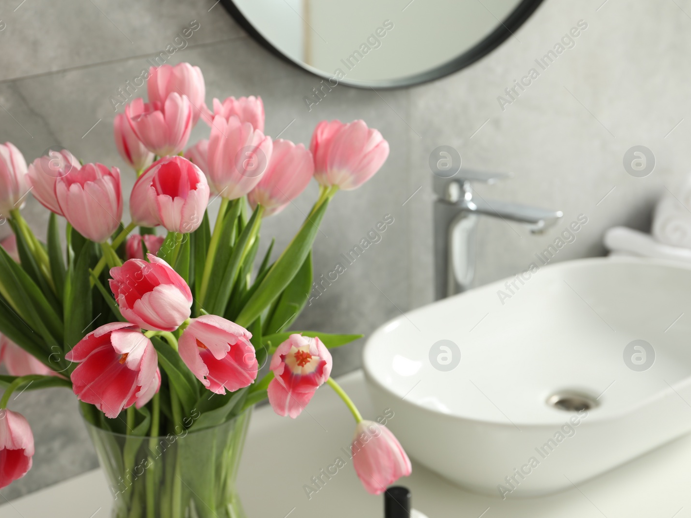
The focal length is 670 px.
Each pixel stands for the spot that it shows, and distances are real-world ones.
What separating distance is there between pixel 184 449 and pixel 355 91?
0.56 meters

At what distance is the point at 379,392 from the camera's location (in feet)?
2.34

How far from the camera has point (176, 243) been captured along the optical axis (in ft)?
1.53

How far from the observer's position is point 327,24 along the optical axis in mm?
843

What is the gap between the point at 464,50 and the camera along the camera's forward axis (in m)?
0.97

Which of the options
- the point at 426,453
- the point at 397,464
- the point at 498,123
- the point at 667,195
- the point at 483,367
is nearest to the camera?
the point at 397,464

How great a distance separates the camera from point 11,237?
641mm

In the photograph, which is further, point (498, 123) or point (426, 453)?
point (498, 123)

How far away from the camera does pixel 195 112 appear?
1.77 feet

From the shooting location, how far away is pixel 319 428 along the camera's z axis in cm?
88

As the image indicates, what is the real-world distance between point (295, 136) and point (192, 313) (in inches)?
15.9

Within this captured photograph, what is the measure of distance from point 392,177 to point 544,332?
0.33m

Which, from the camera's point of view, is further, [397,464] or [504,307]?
[504,307]

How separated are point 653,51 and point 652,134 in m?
0.16

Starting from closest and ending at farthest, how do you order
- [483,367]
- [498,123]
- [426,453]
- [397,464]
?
[397,464] → [426,453] → [483,367] → [498,123]

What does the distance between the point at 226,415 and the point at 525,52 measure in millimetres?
807

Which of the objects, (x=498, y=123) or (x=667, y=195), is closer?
(x=498, y=123)

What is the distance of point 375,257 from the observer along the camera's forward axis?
100cm

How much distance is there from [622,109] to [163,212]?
1075 millimetres

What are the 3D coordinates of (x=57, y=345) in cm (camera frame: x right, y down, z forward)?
(-23, 7, 53)

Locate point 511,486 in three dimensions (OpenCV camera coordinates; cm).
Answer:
(17, 23, 68)

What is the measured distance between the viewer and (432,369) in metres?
0.88

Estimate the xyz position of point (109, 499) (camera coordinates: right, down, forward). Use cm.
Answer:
(-27, 27, 76)
